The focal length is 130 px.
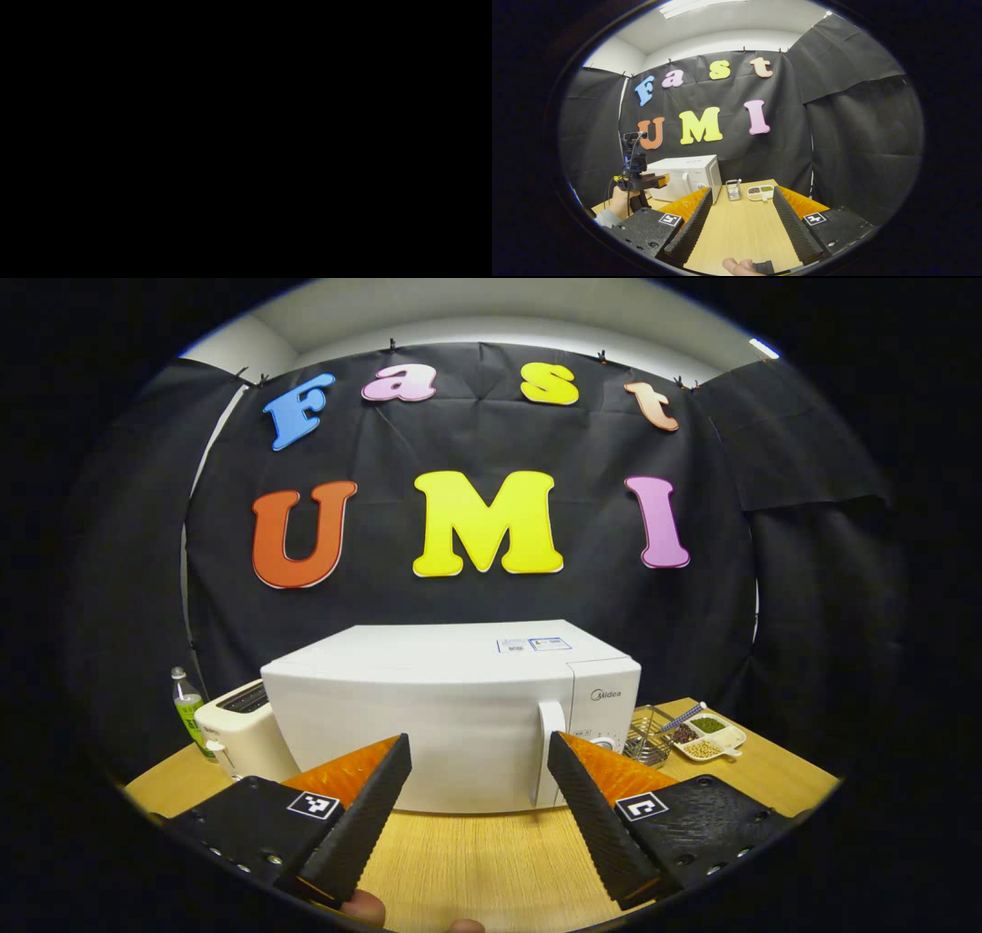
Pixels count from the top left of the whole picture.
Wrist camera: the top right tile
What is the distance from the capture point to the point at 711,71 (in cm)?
93.4

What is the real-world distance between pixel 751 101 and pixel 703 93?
409 mm

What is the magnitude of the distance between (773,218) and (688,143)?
84.4cm

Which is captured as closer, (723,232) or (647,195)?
(723,232)

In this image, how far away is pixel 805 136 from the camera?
924 millimetres

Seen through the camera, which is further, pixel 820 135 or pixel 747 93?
pixel 747 93

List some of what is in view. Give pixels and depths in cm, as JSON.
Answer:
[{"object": "desk", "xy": [740, 226], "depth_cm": 36.2}]

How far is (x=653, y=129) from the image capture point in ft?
2.99

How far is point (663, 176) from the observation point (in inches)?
12.48

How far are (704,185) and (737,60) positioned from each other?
119.7 cm

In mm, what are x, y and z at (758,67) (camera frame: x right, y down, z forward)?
(194, -773, 942)

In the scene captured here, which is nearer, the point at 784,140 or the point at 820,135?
the point at 820,135

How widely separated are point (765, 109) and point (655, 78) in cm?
117.2

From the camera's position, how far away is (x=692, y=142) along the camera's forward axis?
94.5 cm

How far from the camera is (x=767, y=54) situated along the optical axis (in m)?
0.95

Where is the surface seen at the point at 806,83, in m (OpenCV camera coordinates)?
(0.585, -0.551, 0.809)

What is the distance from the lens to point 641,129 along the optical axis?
2.938 ft

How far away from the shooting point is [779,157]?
94.8cm
